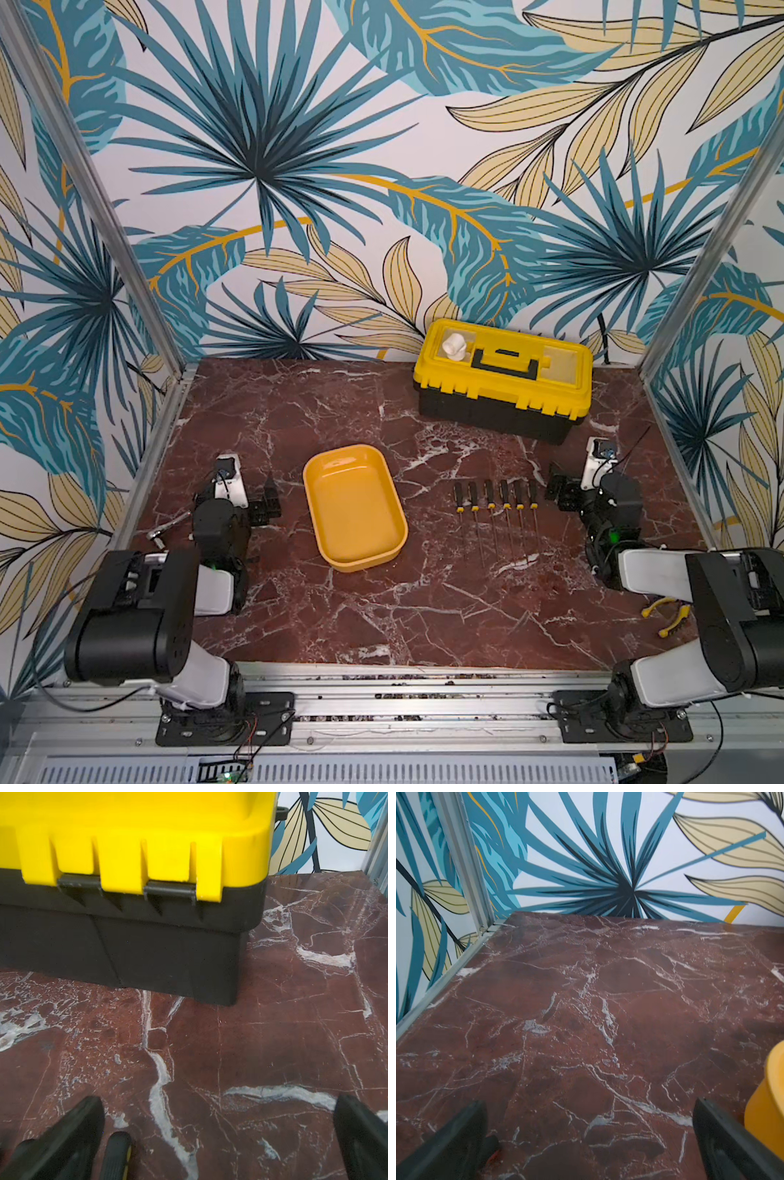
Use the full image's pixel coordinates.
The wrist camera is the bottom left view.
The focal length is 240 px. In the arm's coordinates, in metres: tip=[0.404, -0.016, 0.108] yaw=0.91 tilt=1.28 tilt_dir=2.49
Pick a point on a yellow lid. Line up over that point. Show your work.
Yellow lid: pixel (65, 868)
Going straight down, the gripper lands at: (222, 1164)
Gap right in the picture ≈ -0.085 m
Gap up in the picture ≈ 0.100 m
Picture right, in the arm's axes = (cos(yaw), sin(yaw)) = (cos(0.91), sin(0.91)) = (0.614, 0.790)
Picture up, in the arm's axes = (-sin(yaw), cos(yaw)) = (-0.790, 0.614)
Move = gap right * picture right + gap up * picture up = -0.085 * (0.614, 0.790) + 0.100 * (-0.790, 0.614) = (-0.131, -0.006) m
New position = tip + move = (0.404, -0.016) + (-0.131, -0.006) = (0.273, -0.022) m
Length of the move = sqrt((-0.131)^2 + (-0.006)^2) = 0.131 m
Lined up to begin with (within 0.02 m)? 0.131 >= 0.02, so no
